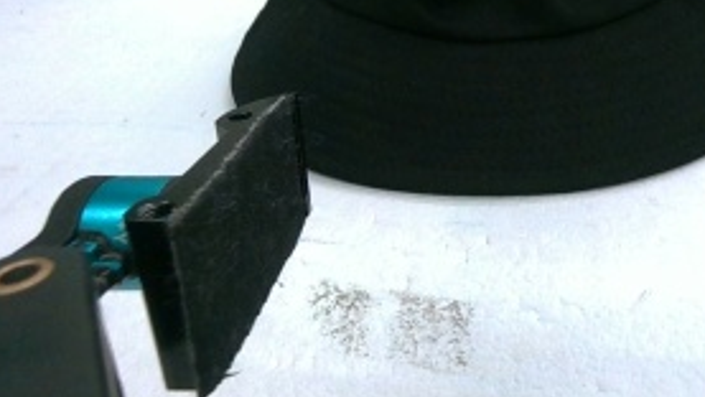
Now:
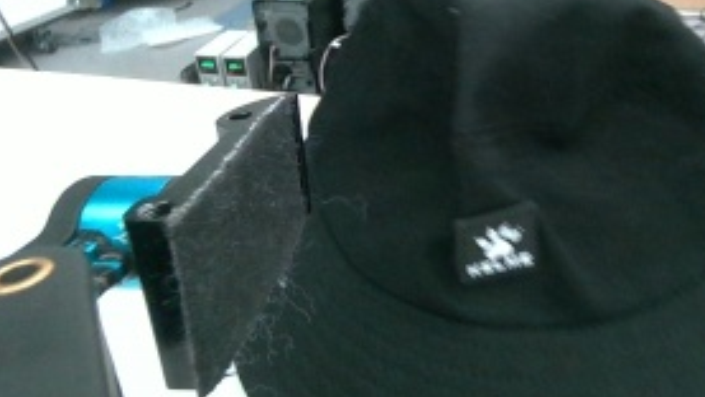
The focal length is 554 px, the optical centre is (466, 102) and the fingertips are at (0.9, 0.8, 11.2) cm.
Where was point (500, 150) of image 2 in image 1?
out of view
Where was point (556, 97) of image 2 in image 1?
out of view
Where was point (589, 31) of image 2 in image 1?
out of view
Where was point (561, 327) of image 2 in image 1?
[533, 40]
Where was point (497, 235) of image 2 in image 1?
out of view
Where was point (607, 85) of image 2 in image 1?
out of view
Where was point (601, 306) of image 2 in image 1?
[570, 18]
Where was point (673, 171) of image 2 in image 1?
out of view
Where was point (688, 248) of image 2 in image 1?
out of view
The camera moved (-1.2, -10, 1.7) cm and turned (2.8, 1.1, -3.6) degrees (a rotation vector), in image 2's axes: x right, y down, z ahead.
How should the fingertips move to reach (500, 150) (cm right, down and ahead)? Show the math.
In image 1: out of view, so can't triangulate
Estimated depth ≈ 20.5 cm
Right of the camera = (x - centre x) * depth / focal length = (500 - 466) * 20.5 / 554 = 1.3 cm
Down from the camera = (y - centre y) * depth / focal length = (150 - 102) * 20.5 / 554 = 1.8 cm
Offset = (right, down, depth) - fingertips = (1.3, 1.8, 20.5) - (0.9, 0.8, 11.2) = (0.4, 1.0, 9.3) cm
Between the fingers? no
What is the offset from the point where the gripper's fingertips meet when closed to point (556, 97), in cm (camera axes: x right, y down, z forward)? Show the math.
In image 1: out of view, so can't triangulate
Estimated depth ≈ 21.7 cm
Right of the camera = (x - centre x) * depth / focal length = (556 - 466) * 21.7 / 554 = 3.5 cm
Down from the camera = (y - centre y) * depth / focal length = (97 - 102) * 21.7 / 554 = -0.2 cm
Offset = (right, down, depth) - fingertips = (3.5, -0.2, 21.7) - (0.9, 0.8, 11.2) = (2.6, -1.0, 10.5) cm
Between the fingers? no
